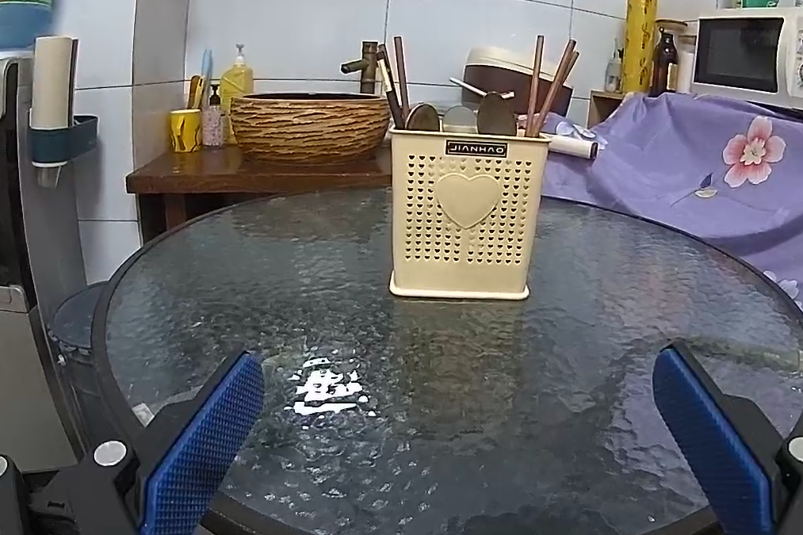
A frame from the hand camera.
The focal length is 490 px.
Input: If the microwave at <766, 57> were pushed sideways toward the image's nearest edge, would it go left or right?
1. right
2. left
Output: 1. right
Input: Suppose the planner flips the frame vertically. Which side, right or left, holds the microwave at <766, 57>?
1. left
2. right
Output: 2. right
